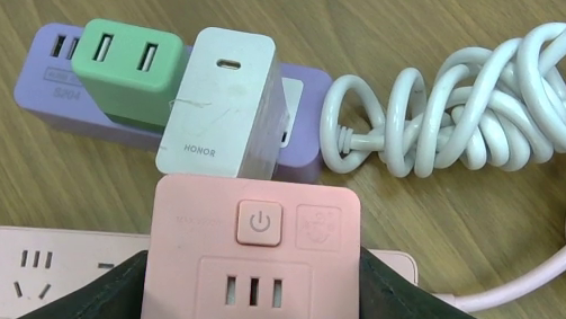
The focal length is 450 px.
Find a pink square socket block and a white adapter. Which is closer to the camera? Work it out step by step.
Pink square socket block: pixel (249, 316), depth ≈ 11.8 cm
White adapter: pixel (226, 125), depth ≈ 14.6 cm
Comparison: 11.8 < 14.6
Answer: pink square socket block
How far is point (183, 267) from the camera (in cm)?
11.8
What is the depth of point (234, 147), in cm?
14.4
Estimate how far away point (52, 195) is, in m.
0.242
